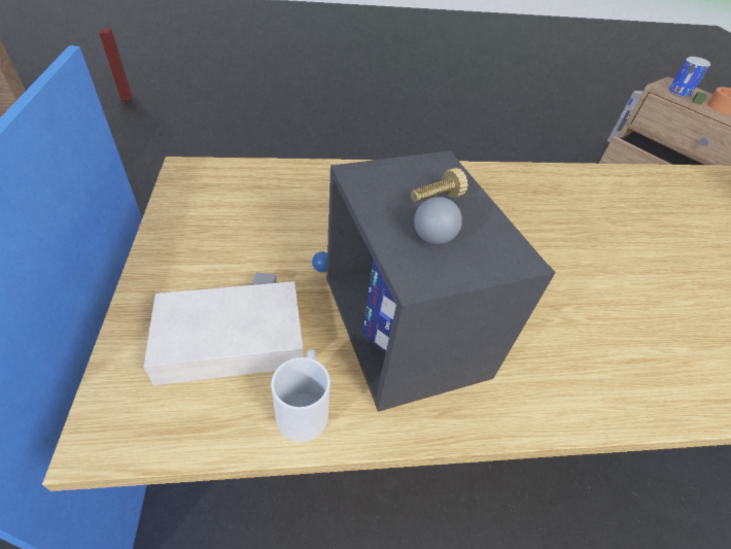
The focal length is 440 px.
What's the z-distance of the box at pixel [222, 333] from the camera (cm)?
About 65.3 cm

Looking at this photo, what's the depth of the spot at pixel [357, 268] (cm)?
About 80.7 cm

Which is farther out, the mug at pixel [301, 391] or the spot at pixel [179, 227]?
The spot at pixel [179, 227]

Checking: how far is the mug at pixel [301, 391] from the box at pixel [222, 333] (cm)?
About 14.7 cm

